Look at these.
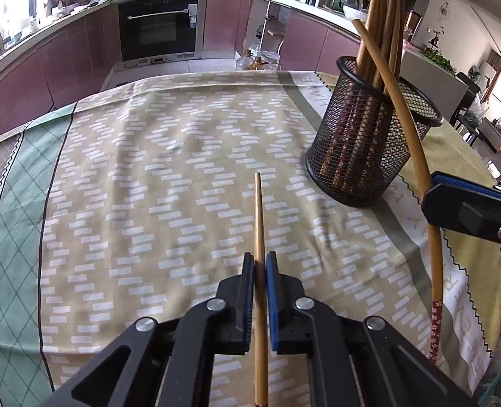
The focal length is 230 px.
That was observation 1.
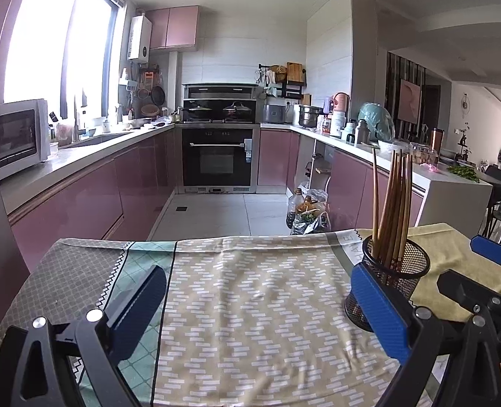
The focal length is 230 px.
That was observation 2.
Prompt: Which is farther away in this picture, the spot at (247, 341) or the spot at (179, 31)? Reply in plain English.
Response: In this photo, of the spot at (247, 341) and the spot at (179, 31), the more distant one is the spot at (179, 31).

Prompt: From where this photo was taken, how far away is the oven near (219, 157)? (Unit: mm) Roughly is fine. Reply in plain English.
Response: The distance from the camera to the oven near (219, 157) is 2430 millimeters.

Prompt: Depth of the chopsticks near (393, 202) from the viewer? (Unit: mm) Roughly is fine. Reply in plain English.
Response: From where the picture was taken, the chopsticks near (393, 202) are about 257 millimeters away.

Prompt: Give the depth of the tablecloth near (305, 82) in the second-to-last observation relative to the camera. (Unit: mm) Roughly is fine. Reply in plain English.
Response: The estimated depth of the tablecloth near (305, 82) in the second-to-last observation from the camera is 293 millimeters.

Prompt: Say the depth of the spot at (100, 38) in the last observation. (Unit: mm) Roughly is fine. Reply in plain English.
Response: The z-distance from the camera to the spot at (100, 38) in the last observation is 1434 millimeters.

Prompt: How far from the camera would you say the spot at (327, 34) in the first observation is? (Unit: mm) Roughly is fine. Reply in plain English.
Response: The distance between the lens and the spot at (327, 34) in the first observation is 758 millimeters.

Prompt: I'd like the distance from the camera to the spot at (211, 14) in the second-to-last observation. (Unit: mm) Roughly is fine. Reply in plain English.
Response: The camera is separated from the spot at (211, 14) in the second-to-last observation by 1612 millimeters.

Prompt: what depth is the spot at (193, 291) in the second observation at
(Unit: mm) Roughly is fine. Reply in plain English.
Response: The spot at (193, 291) in the second observation sits 293 millimeters from the camera.

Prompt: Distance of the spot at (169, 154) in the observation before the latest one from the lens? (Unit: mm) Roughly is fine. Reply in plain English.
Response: Along the camera's viewing axis, the spot at (169, 154) in the observation before the latest one is 185 millimeters out.

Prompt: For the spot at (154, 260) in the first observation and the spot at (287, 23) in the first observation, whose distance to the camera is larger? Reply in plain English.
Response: Of the spot at (154, 260) in the first observation and the spot at (287, 23) in the first observation, the one with the larger depth is the spot at (287, 23) in the first observation.

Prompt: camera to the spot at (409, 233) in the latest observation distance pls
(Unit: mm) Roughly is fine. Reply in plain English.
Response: The scene depth at the spot at (409, 233) in the latest observation is 445 millimeters.

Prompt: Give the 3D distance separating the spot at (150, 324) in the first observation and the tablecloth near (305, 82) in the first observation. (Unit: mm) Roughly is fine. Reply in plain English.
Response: The distance from the spot at (150, 324) in the first observation to the tablecloth near (305, 82) in the first observation is 333 millimeters.

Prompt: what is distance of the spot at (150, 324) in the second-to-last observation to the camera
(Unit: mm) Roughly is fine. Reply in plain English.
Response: The photo places the spot at (150, 324) in the second-to-last observation at a depth of 67 millimeters.

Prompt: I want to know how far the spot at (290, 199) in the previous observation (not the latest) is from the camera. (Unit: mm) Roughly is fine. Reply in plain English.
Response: The distance between the lens and the spot at (290, 199) in the previous observation (not the latest) is 175 millimeters.

